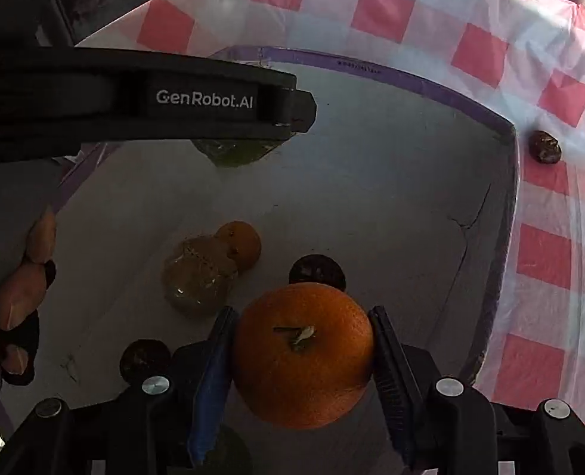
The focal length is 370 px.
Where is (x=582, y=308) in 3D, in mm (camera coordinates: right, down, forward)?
(245, 62, 236)

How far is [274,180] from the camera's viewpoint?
346 millimetres

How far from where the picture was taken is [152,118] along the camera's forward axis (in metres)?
0.075

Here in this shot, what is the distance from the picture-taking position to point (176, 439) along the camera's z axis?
0.064 metres

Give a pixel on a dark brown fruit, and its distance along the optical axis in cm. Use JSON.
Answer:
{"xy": [546, 145], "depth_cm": 31.5}

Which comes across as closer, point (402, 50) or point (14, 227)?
point (14, 227)

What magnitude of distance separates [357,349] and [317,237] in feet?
0.703

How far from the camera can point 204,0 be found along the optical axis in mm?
311

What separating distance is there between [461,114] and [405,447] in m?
0.222

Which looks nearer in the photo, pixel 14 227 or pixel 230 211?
pixel 14 227

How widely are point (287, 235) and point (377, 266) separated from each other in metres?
0.079

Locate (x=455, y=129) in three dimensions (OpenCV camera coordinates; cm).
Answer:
(11.5, -7.6, 23.4)

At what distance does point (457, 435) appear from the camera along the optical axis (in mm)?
59

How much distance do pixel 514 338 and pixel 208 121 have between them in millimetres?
264

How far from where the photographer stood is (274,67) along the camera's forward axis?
284 mm

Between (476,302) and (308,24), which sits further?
(308,24)

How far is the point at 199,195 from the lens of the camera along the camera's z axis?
34.1 centimetres

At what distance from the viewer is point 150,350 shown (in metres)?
0.246
